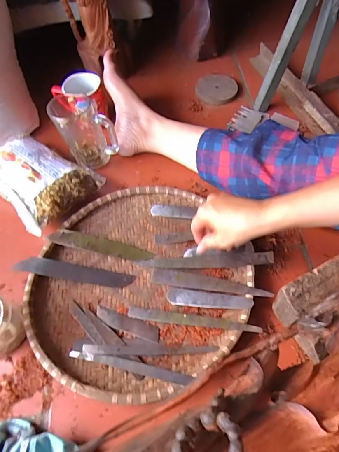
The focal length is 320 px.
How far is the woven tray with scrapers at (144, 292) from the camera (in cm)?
49.5
